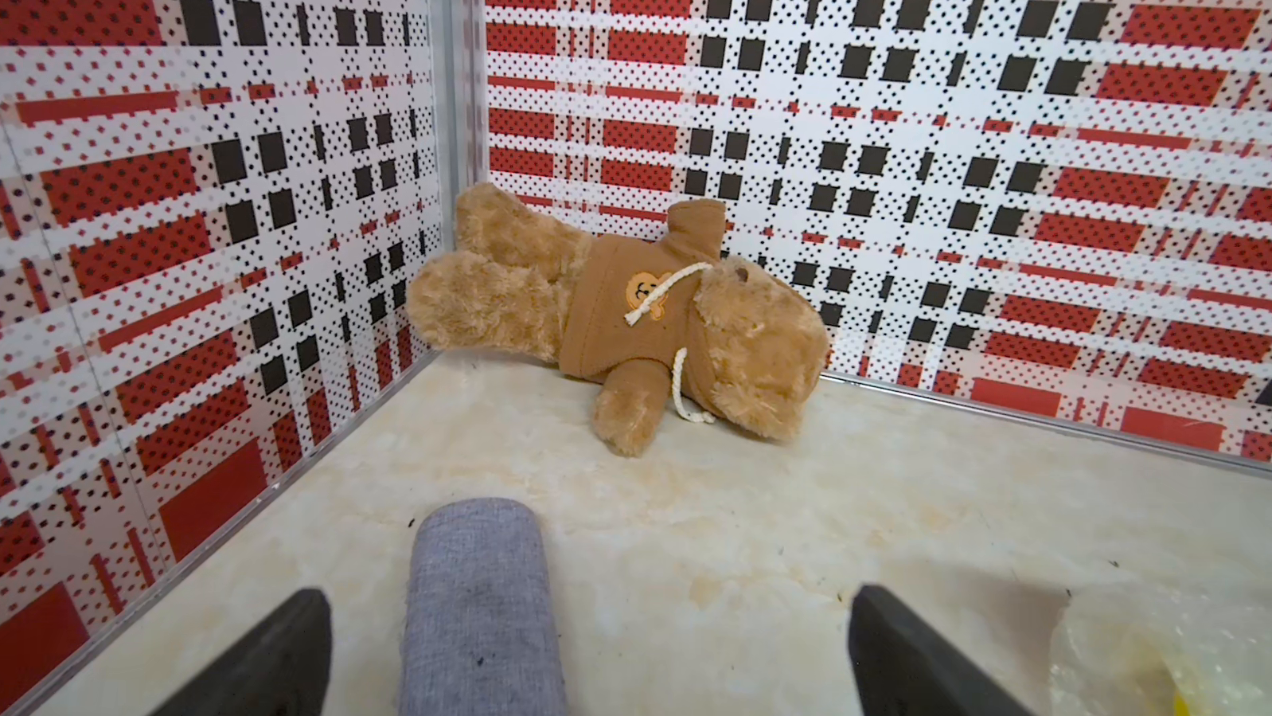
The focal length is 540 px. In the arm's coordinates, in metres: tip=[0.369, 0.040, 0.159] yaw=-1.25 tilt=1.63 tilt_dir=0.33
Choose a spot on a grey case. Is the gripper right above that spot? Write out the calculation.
Grey case: at (474, 631)
Where the gripper would land: below the picture
Offset right in the picture ≈ -0.039 m
Offset up in the picture ≈ 0.082 m
Picture right, in the arm's axes = (cos(yaw), sin(yaw)) = (cos(-1.25), sin(-1.25)) = (0.315, -0.949)
Picture up, in the arm's axes = (-sin(yaw), cos(yaw)) = (0.949, 0.315)
Move = offset right × picture right + offset up × picture up = -0.039 × (0.315, -0.949) + 0.082 × (0.949, 0.315) = (0.066, 0.063) m
New position = tip + move = (0.369, 0.040) + (0.066, 0.063) = (0.435, 0.103) m
Distance to move = √(0.066² + 0.063²) = 0.091 m
Lined up (within 0.02 m)? 0.091 ≥ 0.02, so no
